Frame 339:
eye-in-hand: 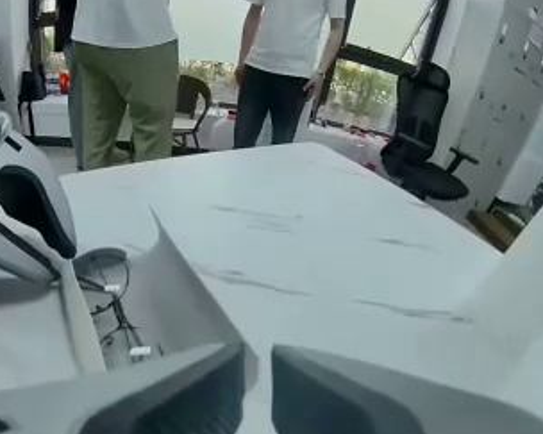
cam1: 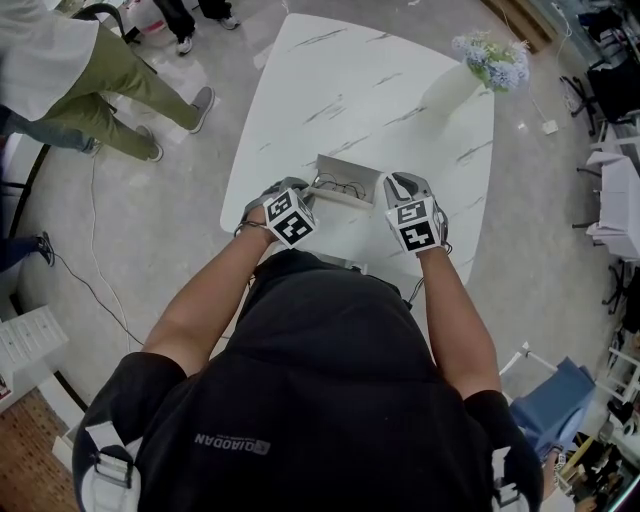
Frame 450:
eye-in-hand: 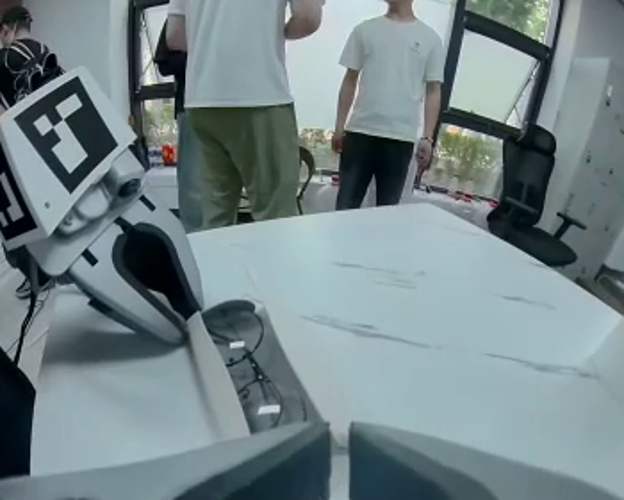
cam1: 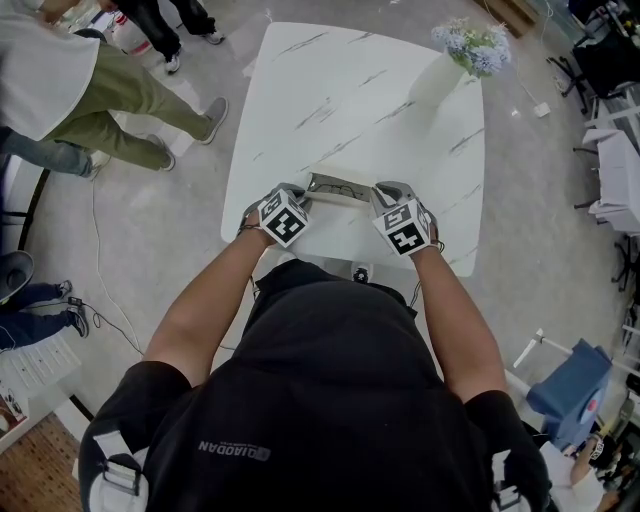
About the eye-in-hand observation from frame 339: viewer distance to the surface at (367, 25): 2.0 meters
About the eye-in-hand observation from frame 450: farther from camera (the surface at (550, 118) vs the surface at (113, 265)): The surface at (550, 118)
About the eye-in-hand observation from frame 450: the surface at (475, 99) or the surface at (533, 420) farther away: The surface at (475, 99)
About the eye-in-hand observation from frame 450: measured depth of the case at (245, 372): 0.2 meters
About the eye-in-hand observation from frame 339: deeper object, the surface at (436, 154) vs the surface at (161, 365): The surface at (436, 154)
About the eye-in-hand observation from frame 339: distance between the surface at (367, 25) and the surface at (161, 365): 2.7 meters
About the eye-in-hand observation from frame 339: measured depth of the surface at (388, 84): 2.4 meters
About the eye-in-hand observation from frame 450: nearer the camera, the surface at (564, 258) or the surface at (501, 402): The surface at (501, 402)
